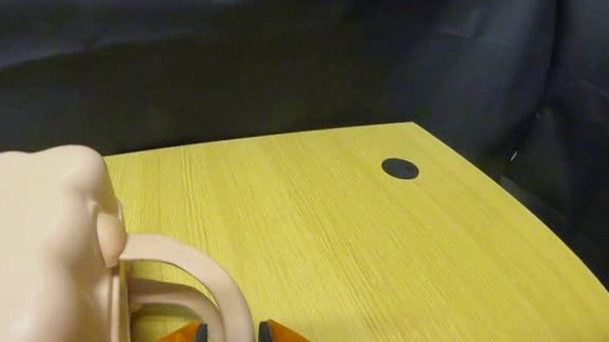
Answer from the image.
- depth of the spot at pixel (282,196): 40.1 cm
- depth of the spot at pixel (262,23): 39.9 cm
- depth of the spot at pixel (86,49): 32.6 cm
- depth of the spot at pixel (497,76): 62.2 cm
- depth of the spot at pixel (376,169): 46.5 cm
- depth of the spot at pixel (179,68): 39.4 cm
